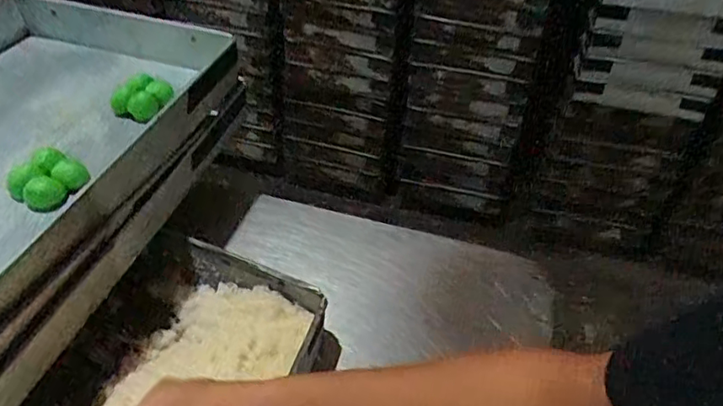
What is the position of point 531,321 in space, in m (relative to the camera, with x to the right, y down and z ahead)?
(0.196, 0.137, 0.668)

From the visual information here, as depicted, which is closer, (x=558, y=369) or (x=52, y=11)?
(x=558, y=369)

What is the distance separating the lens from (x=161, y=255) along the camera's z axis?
2.218 ft

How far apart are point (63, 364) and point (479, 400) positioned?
1.337ft

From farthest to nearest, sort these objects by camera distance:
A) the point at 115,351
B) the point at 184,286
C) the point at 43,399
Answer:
1. the point at 184,286
2. the point at 115,351
3. the point at 43,399

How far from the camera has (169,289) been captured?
0.661 metres

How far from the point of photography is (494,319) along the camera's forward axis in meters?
0.679

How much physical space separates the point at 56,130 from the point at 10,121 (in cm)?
5.4

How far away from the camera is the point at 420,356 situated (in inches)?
25.73

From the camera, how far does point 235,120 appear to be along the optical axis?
87.2 centimetres

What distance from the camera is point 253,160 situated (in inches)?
34.90

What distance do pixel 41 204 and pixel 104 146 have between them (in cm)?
11.9

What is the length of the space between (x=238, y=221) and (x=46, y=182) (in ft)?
0.801

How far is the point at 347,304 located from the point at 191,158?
0.269 metres

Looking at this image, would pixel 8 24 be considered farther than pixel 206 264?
Yes

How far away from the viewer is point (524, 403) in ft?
1.301

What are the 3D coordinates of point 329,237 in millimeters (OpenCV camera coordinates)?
(-42, 46, 763)

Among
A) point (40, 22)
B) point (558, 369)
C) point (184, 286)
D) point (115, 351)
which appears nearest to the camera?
point (558, 369)

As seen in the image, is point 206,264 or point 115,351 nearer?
point 115,351

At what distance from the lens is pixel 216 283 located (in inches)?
26.45

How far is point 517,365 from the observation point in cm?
40.8

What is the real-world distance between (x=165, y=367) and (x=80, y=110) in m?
0.340

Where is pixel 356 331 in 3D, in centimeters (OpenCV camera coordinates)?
(-0.6, 14.7, 66.1)
